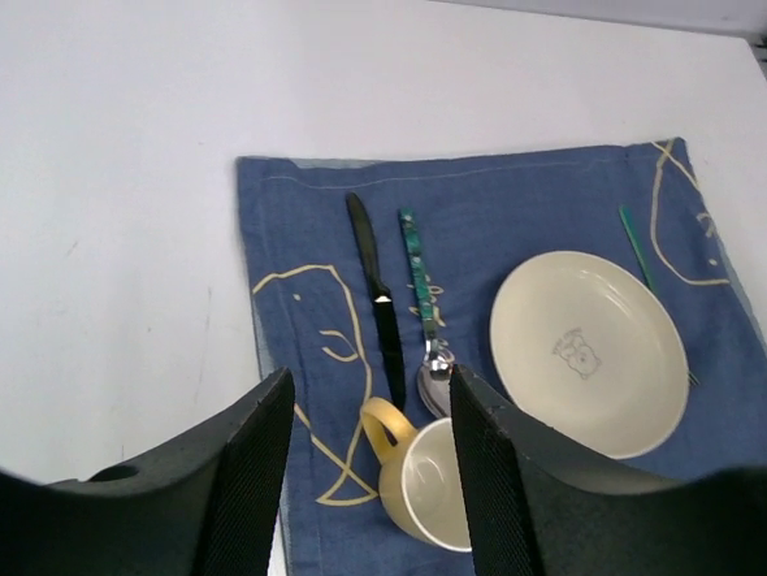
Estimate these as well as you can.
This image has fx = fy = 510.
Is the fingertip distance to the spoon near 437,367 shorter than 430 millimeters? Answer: yes
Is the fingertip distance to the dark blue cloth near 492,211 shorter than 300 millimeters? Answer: no
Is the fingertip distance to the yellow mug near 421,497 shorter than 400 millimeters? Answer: yes
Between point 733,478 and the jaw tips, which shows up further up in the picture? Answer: the jaw tips
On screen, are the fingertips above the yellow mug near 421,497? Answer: yes
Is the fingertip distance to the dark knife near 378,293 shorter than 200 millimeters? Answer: no
